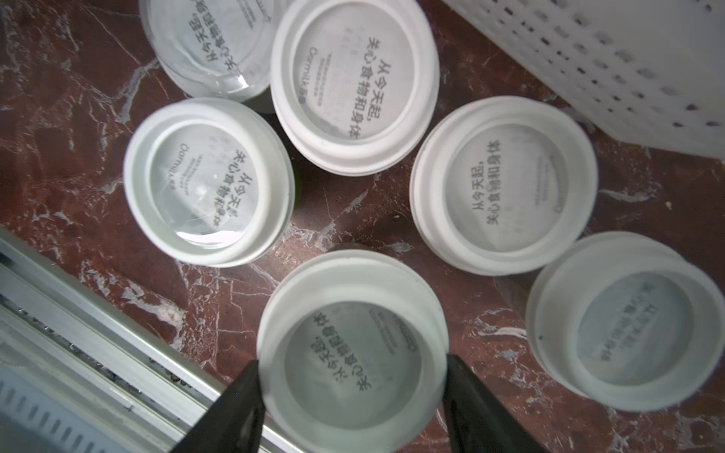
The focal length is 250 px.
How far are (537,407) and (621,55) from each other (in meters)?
0.220

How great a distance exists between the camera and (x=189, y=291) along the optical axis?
0.656 feet

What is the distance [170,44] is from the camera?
0.400ft

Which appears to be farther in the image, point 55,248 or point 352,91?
point 55,248

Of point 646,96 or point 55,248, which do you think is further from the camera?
point 55,248

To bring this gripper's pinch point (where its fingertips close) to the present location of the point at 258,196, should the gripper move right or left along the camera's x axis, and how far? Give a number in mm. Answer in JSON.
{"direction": "left", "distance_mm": 45}

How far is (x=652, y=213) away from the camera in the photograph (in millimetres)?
173

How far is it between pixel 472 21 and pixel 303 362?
195 millimetres

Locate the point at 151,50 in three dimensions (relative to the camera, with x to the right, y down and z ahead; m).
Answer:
(-0.143, -0.113, 0.178)

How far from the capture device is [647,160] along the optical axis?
0.554 feet

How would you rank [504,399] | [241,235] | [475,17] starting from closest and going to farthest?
[241,235], [475,17], [504,399]

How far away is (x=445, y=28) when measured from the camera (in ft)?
0.542

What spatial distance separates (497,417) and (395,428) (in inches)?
1.52

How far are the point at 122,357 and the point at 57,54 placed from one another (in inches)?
8.59

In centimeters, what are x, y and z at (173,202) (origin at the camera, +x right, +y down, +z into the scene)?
(-8.6, -0.9, 12.0)

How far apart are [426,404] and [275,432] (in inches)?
7.33

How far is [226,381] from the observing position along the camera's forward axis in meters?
0.209

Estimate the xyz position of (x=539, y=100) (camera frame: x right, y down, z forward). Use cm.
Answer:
(12.1, -7.5, 16.8)

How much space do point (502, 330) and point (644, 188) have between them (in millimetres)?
130

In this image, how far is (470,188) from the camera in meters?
0.118

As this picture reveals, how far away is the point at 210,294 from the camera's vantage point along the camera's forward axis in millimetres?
199

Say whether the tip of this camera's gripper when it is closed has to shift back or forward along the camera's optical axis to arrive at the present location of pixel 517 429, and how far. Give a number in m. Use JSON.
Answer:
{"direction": "back", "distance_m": 0.035}

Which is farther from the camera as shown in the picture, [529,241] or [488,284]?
[488,284]

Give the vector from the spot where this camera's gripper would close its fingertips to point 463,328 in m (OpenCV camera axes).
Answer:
(0.080, 0.024, 0.096)

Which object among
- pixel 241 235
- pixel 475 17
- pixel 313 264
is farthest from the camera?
pixel 475 17

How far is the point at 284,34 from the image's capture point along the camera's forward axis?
3.84 inches

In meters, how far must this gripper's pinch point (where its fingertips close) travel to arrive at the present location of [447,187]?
0.077
